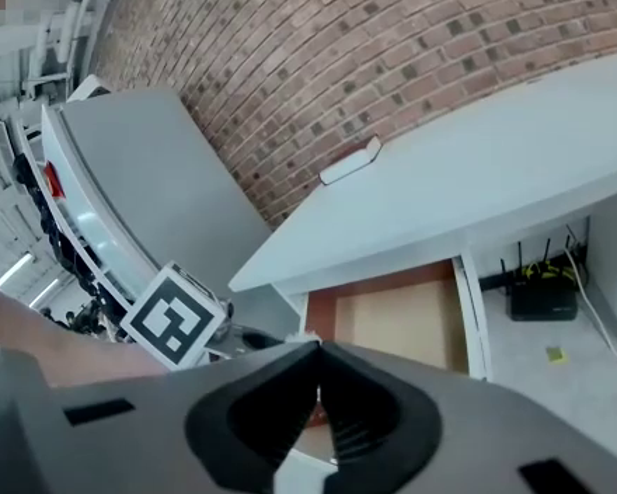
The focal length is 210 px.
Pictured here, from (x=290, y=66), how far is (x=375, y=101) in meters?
0.318

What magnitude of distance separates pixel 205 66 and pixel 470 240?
1.086m

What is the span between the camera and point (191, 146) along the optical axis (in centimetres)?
76.2

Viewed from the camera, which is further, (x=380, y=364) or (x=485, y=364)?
(x=485, y=364)

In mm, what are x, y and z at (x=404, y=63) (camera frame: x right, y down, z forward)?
(278, -546, 465)

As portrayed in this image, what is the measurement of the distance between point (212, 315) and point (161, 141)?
2.699 ft

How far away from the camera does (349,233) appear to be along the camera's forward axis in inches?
9.41

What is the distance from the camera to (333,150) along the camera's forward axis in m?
0.723

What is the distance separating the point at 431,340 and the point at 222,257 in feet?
2.288

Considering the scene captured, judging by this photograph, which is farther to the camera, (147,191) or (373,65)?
(147,191)

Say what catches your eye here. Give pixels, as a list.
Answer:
- brick wall (434,3)

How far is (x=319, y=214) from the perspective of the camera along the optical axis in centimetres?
38.9

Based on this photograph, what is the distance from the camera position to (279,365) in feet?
0.269

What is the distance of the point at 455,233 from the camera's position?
0.664 ft

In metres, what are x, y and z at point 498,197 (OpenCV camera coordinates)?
(0.149, -0.038, 0.127)

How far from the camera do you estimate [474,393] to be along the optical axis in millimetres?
49

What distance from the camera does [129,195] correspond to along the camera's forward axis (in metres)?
0.543

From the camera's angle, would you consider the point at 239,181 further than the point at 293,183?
Yes
